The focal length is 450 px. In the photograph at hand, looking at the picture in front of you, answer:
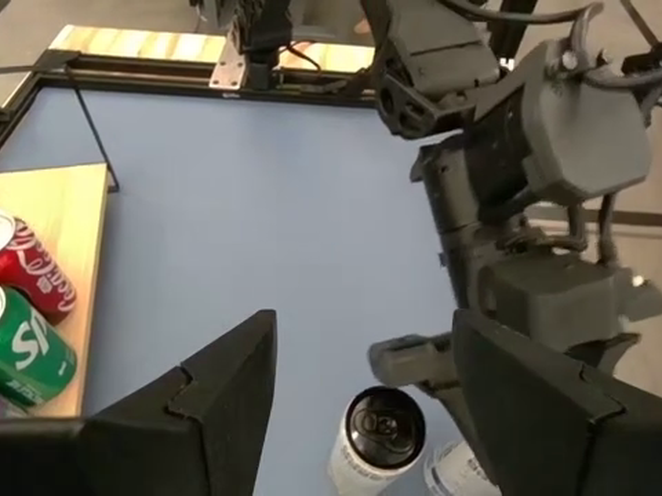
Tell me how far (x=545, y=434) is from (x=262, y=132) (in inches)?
26.78

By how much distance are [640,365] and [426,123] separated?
1.467 meters

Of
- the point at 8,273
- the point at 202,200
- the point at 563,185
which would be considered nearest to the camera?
the point at 563,185

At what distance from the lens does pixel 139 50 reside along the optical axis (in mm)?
797

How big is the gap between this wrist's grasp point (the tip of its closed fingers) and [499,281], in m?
0.159

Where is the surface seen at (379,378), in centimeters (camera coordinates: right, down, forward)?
(2.9, 7.8, 26.7)

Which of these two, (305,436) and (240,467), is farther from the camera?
(305,436)

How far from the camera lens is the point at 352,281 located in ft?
1.807

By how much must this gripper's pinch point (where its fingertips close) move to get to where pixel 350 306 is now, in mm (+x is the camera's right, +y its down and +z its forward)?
(15, 49, 419)

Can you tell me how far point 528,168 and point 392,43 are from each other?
13.2 centimetres

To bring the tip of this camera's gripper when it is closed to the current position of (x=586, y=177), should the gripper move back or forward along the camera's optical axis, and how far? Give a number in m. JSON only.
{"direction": "forward", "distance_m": 0.100}

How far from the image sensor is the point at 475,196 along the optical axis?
27.1 centimetres

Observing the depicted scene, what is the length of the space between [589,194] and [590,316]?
0.195ft

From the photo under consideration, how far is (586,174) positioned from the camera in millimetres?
210

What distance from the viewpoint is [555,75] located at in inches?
8.31

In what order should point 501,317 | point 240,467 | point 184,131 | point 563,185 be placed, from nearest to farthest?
point 240,467
point 563,185
point 501,317
point 184,131

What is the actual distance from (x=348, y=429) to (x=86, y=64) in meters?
0.760

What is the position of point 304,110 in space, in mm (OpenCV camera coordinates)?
(-45, -228, 742)

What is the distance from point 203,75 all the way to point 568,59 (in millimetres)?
673

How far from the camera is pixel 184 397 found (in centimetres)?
6.3

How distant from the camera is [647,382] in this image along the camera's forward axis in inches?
52.36

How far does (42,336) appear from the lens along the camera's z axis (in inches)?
13.92

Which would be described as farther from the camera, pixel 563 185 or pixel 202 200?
pixel 202 200

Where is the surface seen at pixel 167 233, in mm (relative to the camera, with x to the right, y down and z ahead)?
(-212, -19, 574)

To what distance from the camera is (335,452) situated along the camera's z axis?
0.348 m

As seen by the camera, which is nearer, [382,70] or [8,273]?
[382,70]

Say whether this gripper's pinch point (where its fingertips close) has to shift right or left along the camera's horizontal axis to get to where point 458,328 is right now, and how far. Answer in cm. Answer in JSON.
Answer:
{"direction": "right", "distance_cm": 2.1}
